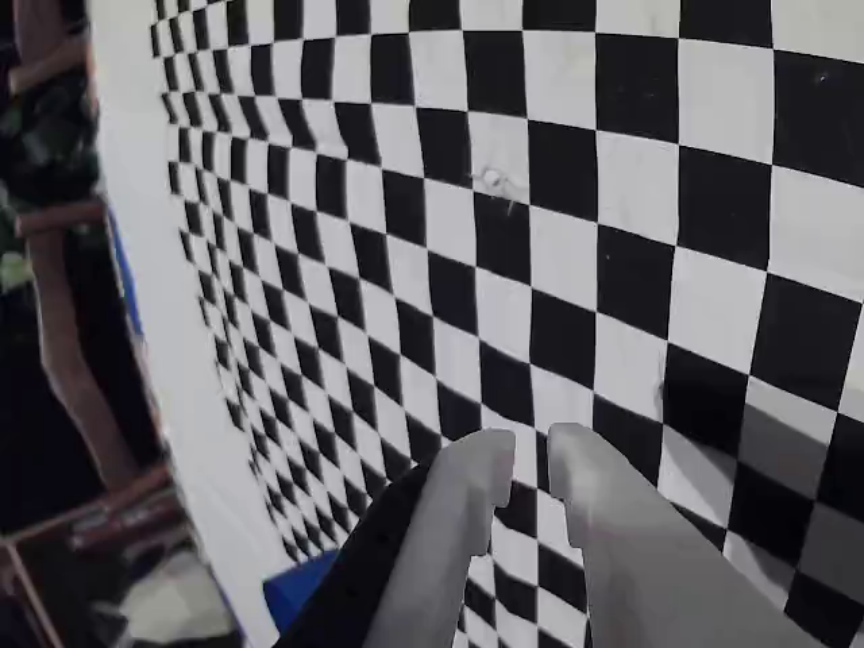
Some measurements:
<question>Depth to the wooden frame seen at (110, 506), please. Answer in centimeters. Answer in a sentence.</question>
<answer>The depth of the wooden frame seen at (110, 506) is 71.1cm.</answer>
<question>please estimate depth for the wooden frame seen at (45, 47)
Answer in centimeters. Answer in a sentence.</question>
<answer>The estimated depth of the wooden frame seen at (45, 47) from the camera is 51.9cm.</answer>
